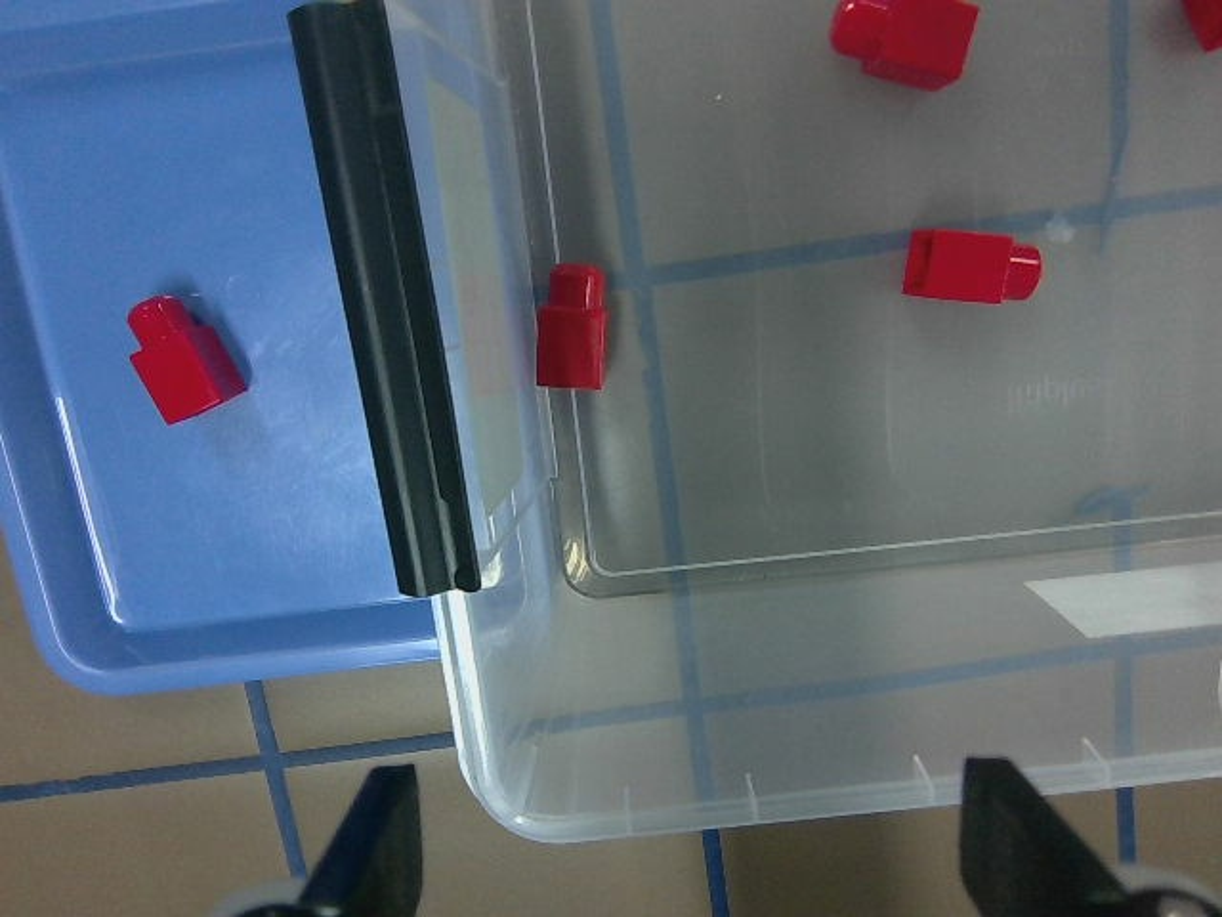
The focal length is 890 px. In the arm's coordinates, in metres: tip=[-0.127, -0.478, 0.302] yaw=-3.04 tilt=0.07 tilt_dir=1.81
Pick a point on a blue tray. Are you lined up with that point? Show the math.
Blue tray: pixel (210, 549)
Spot straight below the gripper: (638, 469)
Offset right in the picture ≈ -0.225 m
Offset up in the picture ≈ -0.036 m
Picture right, in the arm's axes = (cos(yaw), sin(yaw)) = (cos(-3.04), sin(-3.04)) = (-0.995, -0.101)
Picture up, in the arm's axes = (-sin(yaw), cos(yaw)) = (0.101, -0.995)
Move = offset right * picture right + offset up * picture up = -0.225 * (-0.995, -0.101) + (-0.036) * (0.101, -0.995) = (0.220, 0.059) m
New position = tip + move = (-0.127, -0.478) + (0.220, 0.059) = (0.093, -0.419) m
Length of the move = sqrt(0.220^2 + 0.059^2) = 0.228 m
Lined up (within 0.02 m)? 0.228 >= 0.02, so no
